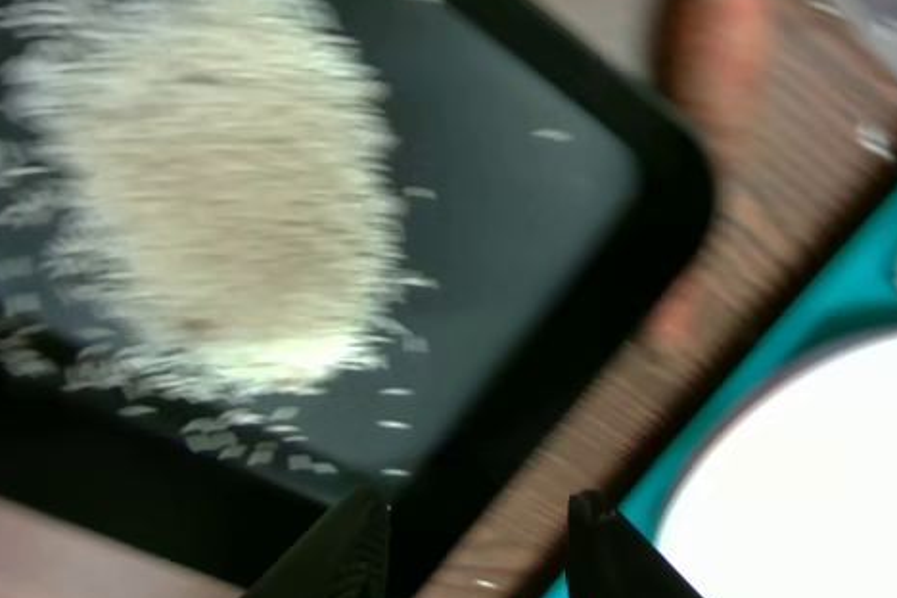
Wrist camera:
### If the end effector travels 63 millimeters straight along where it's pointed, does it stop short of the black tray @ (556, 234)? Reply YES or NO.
YES

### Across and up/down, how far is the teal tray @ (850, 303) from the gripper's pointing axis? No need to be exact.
Right 135 millimeters, then down 30 millimeters

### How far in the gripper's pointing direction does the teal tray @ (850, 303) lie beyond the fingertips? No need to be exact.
Approx. 130 millimeters

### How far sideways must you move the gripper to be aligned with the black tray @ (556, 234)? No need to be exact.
Right 25 millimeters

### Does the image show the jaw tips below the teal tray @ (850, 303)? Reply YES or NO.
YES

